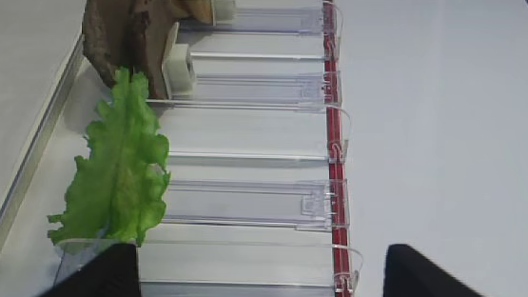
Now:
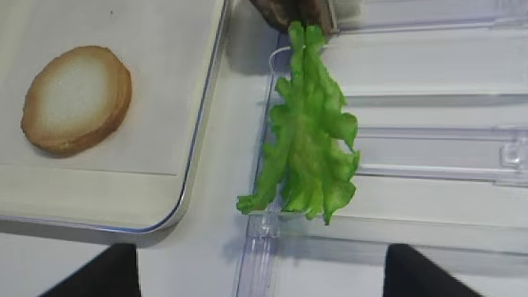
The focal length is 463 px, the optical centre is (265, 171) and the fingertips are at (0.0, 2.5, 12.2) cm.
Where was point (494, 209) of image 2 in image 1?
[295, 250]
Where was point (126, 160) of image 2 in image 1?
out of view
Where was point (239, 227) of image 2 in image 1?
[51, 276]
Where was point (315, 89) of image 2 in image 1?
[136, 121]
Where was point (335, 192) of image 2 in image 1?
[148, 215]
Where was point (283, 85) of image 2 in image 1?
[102, 107]
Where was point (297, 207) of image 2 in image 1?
[113, 236]
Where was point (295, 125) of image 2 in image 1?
[117, 158]
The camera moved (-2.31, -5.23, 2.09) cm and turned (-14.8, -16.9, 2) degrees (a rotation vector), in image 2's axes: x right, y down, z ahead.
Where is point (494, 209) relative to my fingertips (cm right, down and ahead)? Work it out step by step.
Match in image 1: (295, 250)
Lens distortion: small
Without the rotation = (295, 250) rotated by (14.8, 16.9, -2) degrees = (440, 126)
Disparity in y = 126 − 209 = -83 px
Pixels from centre = 126 − 171 = -45 px
Depth = (focal length × move down − pixels from centre × move ahead) / disparity = (463 × (-5.23) − (-45) × 2.09) / (-83) = (-2421.49 − (-94.05)) / (-83) = -2327.44 / (-83) = 28.0 cm
Right of the camera ≈ 13.7 cm
Down from the camera ≈ 2.3 cm
From the fingertips = (right, down, depth) − fingertips = (13.7, 2.3, 28.0) − (0.0, 2.5, 12.2) = (13.7, -0.2, 15.8) cm
Is that point where the fingertips would close? no
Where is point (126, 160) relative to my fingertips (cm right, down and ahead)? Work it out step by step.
Match in image 1: out of view, so can't triangulate
Depth by eye ≈ 36.2 cm
Right of the camera = (x − centre x) × depth / focal length = (126 − 265) × 36.2 / 463 = -10.9 cm
Down from the camera = (y − centre y) × depth / focal length = (160 − 171) × 36.2 / 463 = -0.9 cm
From the fingertips = (right, down, depth) − fingertips = (-10.9, -0.9, 36.2) − (0.0, 2.5, 12.2) = (-10.9, -3.4, 24.0) cm
Is that point where the fingertips would close? no
